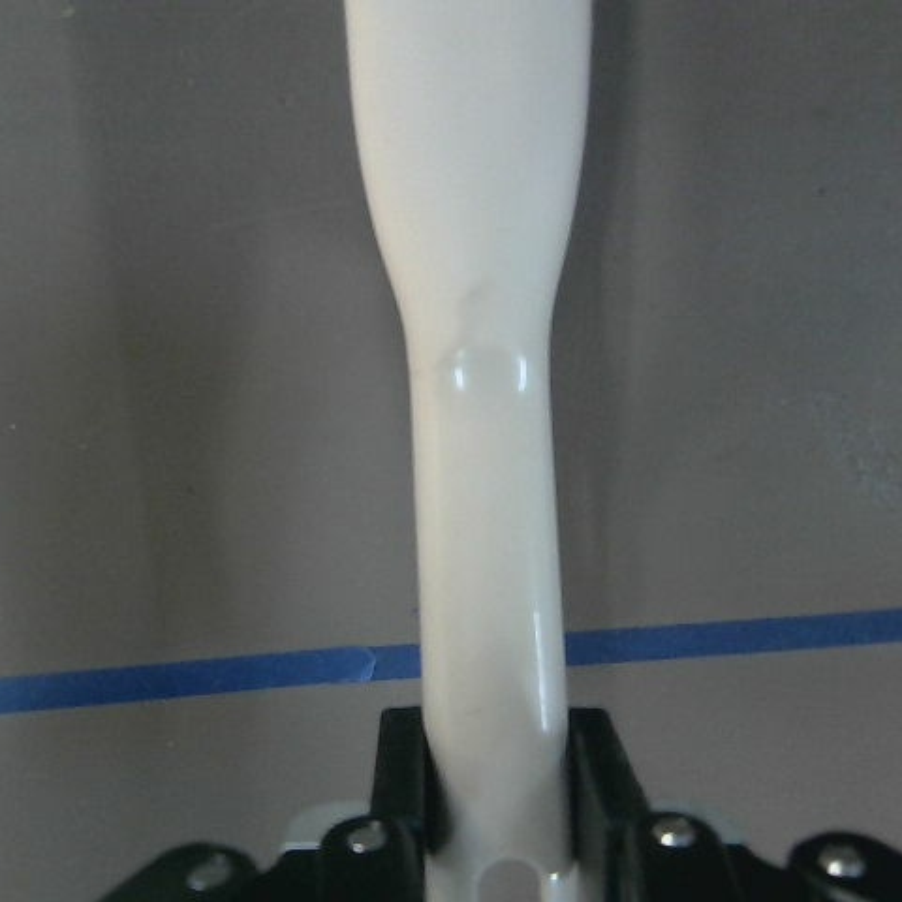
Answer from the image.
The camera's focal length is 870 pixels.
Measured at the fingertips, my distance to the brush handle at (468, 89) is 0.120m.
